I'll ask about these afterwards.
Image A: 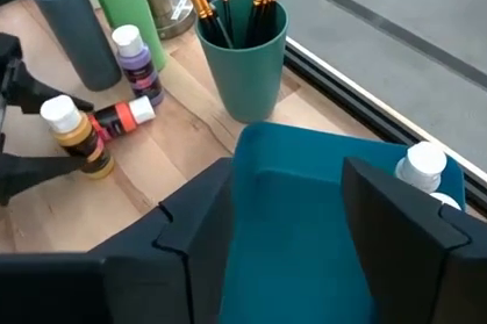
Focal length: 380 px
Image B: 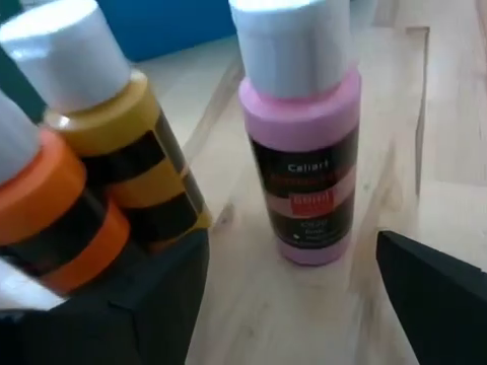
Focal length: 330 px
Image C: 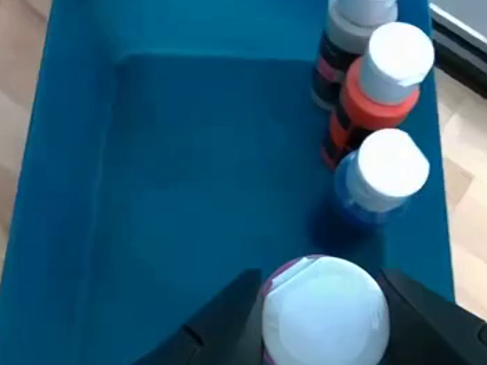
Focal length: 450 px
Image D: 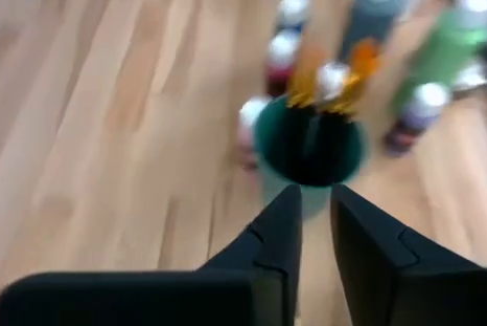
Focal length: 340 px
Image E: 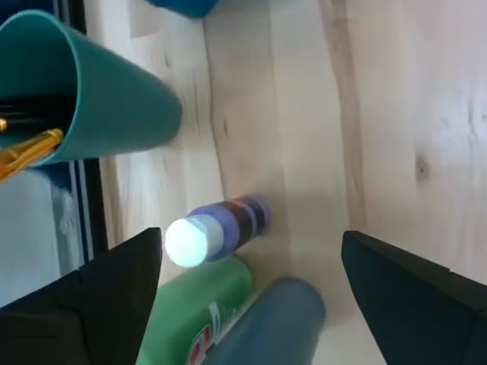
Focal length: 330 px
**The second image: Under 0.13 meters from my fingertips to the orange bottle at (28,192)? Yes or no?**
yes

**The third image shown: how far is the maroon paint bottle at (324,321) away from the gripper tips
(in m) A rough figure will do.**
0.02 meters

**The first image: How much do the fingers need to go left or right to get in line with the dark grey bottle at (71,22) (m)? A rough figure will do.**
left: 0.21 meters

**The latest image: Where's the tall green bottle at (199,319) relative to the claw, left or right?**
left

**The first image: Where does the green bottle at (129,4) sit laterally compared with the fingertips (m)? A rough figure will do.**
left: 0.15 meters

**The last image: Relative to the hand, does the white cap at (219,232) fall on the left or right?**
left

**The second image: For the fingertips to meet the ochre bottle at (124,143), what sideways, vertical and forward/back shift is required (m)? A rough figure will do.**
left: 0.05 meters, up: 0.03 meters, forward: 0.00 meters

